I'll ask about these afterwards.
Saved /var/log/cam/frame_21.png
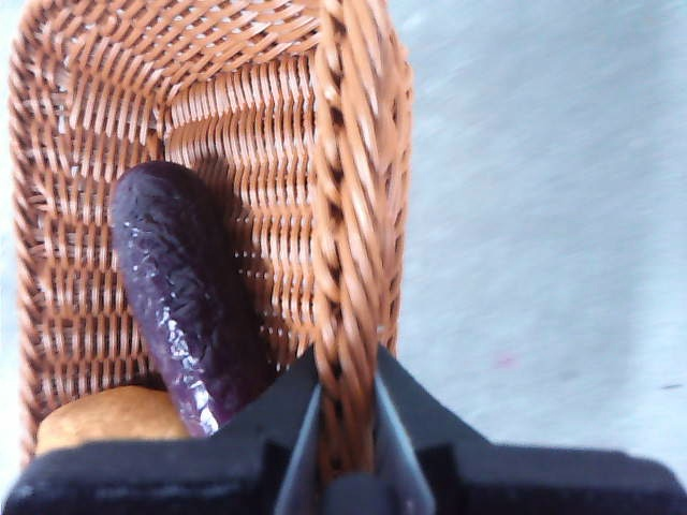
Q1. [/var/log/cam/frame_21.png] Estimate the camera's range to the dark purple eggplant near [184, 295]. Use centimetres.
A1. 17.6

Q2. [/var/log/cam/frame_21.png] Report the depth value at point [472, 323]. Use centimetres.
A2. 32.4

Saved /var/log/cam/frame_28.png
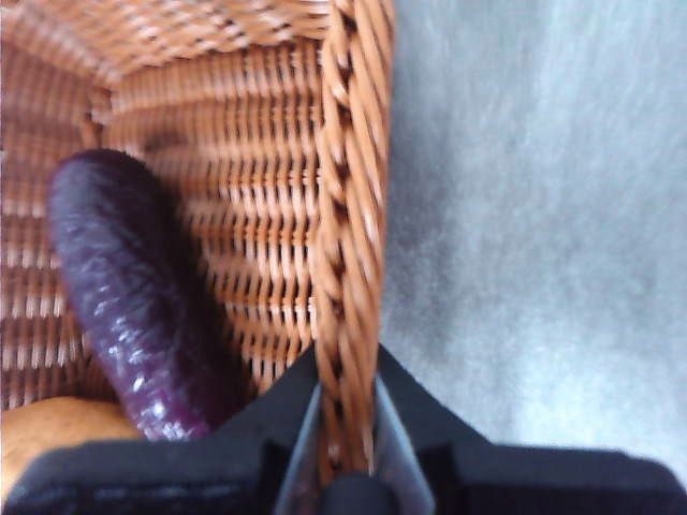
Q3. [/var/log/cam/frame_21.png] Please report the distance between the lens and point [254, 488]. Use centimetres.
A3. 6.1

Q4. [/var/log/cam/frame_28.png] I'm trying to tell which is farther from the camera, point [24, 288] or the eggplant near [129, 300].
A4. point [24, 288]

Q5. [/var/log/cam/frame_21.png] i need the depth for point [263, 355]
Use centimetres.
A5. 18.6

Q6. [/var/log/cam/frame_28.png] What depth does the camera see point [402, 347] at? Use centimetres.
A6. 17.1

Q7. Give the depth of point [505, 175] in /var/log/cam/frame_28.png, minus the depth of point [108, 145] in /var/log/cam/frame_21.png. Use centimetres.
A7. -7.3

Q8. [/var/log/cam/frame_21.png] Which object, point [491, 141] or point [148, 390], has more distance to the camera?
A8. point [491, 141]

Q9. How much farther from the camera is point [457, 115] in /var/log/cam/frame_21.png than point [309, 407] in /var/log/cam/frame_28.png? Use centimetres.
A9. 26.5

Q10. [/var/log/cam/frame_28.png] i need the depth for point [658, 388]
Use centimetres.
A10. 13.6

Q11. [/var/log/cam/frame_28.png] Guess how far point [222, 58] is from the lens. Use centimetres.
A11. 18.2

